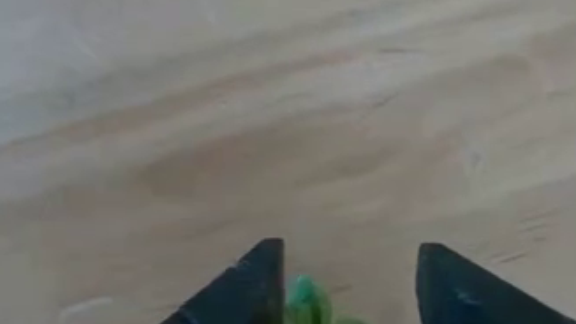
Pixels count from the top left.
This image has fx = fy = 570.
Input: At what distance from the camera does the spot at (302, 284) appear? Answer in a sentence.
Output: The range from the camera to the spot at (302, 284) is 11.4 cm.
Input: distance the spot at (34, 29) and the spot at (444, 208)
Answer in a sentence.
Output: In the real scene, the spot at (34, 29) and the spot at (444, 208) are separated by 8.5 cm, point to point.
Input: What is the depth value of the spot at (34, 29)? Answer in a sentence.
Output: The distance from the camera to the spot at (34, 29) is 9.6 cm.
